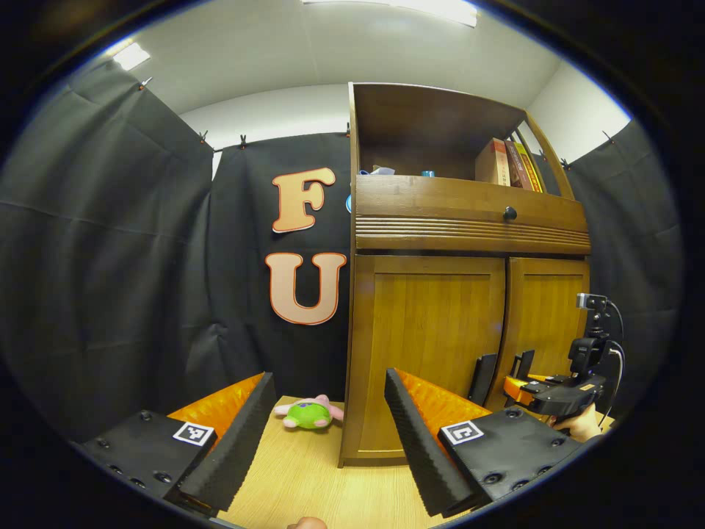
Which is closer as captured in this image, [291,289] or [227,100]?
[291,289]

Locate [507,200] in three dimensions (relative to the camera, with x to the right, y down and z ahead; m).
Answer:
(0.313, -0.145, 0.381)

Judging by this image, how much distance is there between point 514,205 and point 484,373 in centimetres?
37.0

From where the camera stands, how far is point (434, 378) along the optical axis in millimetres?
363

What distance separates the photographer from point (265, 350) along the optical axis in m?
0.942

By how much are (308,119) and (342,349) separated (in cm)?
145.9

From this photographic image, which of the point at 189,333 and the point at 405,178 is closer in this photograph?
the point at 405,178

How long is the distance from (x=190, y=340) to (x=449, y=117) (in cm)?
135.2

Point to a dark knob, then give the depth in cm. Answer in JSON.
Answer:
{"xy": [510, 214], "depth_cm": 35.6}

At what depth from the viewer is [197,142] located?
86.3 centimetres

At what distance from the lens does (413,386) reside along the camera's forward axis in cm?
12.1

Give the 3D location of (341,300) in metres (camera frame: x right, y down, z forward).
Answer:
(-0.044, 0.164, 0.920)

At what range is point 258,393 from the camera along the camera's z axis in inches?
4.23

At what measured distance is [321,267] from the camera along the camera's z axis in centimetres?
93.2

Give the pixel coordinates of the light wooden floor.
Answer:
(299, 477)

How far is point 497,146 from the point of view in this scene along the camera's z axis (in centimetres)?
57.9

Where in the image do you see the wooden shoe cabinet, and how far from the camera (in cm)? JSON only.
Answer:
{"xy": [373, 353], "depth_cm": 37.0}

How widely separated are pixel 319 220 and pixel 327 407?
82.6 centimetres

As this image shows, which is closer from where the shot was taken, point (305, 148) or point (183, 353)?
point (183, 353)

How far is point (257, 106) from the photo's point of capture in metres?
1.253
